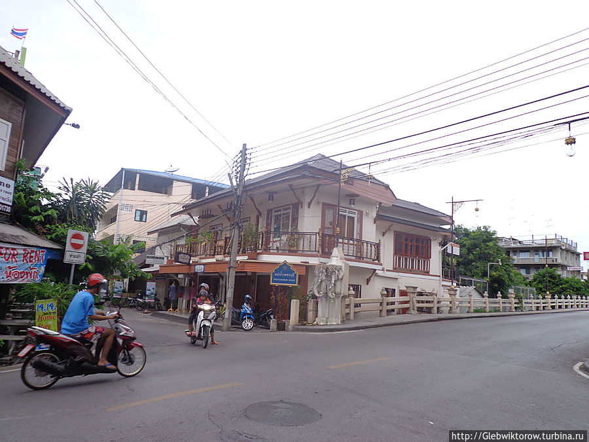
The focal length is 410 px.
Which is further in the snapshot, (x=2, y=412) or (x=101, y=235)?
(x=101, y=235)

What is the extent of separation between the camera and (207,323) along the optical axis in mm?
11078

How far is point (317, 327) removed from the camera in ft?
51.8

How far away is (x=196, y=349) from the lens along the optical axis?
10617 mm

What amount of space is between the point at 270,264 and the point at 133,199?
29181mm

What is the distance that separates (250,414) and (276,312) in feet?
44.0

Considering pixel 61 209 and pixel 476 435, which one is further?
pixel 61 209

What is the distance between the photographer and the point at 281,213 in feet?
70.5

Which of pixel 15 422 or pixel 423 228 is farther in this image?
pixel 423 228

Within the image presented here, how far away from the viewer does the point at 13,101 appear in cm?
1138

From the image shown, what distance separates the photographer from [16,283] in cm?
948

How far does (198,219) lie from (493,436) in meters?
27.1

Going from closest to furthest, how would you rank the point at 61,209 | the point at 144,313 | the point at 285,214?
the point at 61,209, the point at 285,214, the point at 144,313

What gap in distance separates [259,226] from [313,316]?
7.28 m

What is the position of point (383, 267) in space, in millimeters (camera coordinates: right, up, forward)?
(4925, -2562, 22453)

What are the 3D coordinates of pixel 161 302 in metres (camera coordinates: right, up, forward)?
(-10.23, -6.23, 31.27)

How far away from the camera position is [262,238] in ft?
64.7

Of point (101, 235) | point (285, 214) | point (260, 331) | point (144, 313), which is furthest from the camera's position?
point (101, 235)

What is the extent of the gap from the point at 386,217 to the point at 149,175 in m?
29.1

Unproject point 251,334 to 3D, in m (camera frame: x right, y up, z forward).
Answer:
(-1.55, -4.08, 14.68)

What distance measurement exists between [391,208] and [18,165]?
61.2ft

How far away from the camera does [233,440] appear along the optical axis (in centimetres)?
424

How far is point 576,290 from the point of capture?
4500 cm
